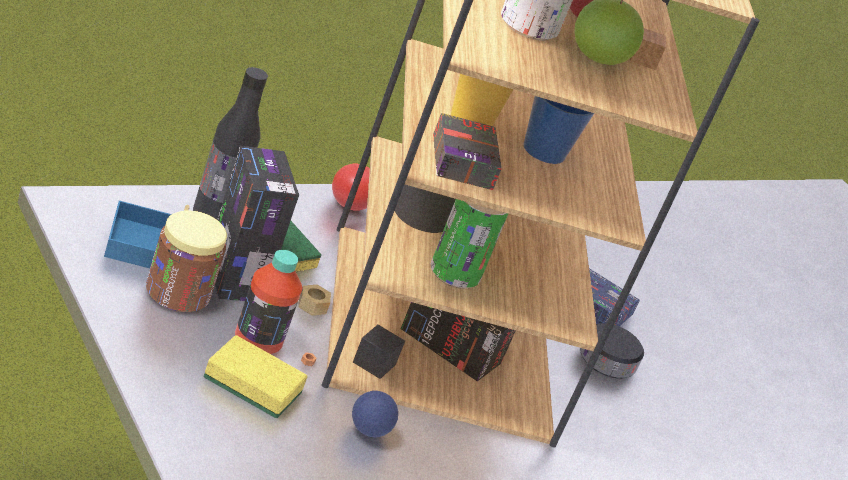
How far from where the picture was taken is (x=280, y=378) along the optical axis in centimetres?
209.3

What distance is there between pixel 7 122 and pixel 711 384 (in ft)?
5.834

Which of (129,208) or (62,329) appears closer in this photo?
(129,208)

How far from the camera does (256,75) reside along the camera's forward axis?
2263 millimetres

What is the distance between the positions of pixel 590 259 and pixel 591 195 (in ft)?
1.714

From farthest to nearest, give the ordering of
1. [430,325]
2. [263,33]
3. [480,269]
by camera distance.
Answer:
[263,33]
[430,325]
[480,269]

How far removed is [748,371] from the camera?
8.188 feet

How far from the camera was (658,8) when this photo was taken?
7.310ft

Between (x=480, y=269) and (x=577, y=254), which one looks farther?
(x=577, y=254)

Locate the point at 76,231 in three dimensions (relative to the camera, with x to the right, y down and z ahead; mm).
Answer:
(-456, -11, 2255)

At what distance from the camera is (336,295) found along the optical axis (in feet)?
7.581

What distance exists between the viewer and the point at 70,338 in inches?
121.69

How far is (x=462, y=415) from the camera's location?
2.185 meters

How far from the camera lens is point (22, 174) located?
3456mm

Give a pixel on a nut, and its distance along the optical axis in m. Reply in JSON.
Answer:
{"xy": [314, 300], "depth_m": 2.263}

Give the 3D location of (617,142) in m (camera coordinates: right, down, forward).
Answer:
(0.251, -0.127, 2.234)

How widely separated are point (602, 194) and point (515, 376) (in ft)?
1.031

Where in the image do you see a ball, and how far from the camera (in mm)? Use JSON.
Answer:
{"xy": [375, 413], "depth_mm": 2069}

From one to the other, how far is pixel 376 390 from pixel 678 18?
3251mm
